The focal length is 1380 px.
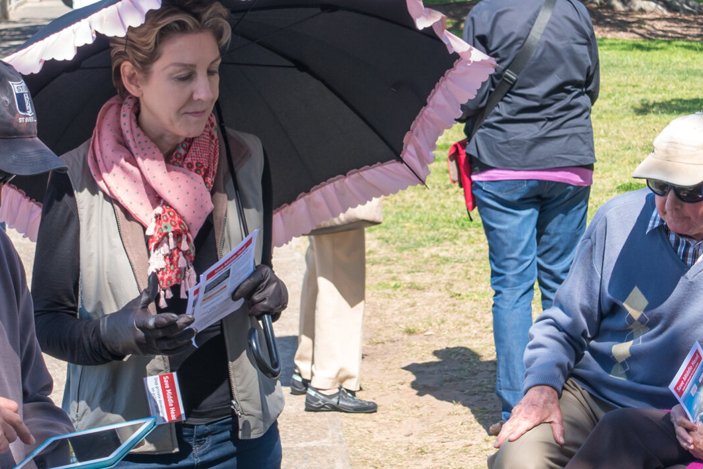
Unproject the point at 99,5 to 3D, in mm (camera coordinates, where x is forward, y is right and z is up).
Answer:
(2761, -505, 459)

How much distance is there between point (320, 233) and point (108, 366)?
315cm

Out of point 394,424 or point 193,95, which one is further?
point 394,424

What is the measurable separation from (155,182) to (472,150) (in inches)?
109

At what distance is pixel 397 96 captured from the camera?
351 cm

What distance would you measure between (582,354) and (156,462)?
1.51 meters

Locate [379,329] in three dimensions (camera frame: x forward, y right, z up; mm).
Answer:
(7432, 151, -509)

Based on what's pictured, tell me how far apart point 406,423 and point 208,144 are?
10.3 ft

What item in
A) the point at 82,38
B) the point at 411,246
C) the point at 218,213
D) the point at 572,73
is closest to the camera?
the point at 82,38

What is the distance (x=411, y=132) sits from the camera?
3523mm

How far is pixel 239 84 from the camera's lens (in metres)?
3.48

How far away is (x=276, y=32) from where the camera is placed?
336cm

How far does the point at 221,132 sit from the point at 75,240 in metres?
0.44

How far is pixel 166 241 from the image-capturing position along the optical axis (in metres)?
2.98

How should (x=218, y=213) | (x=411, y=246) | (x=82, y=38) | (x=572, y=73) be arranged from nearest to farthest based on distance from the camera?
(x=82, y=38)
(x=218, y=213)
(x=572, y=73)
(x=411, y=246)

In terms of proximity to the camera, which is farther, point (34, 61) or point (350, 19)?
point (350, 19)

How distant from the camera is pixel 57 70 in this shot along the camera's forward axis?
308 centimetres

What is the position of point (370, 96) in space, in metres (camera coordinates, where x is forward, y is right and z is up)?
(3.52, 0.05, 0.35)

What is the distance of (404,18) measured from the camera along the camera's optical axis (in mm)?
3233

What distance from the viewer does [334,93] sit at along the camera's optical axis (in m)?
3.51

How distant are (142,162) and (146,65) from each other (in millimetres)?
207

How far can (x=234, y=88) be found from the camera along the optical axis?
348 cm

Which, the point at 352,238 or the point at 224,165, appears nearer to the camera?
the point at 224,165
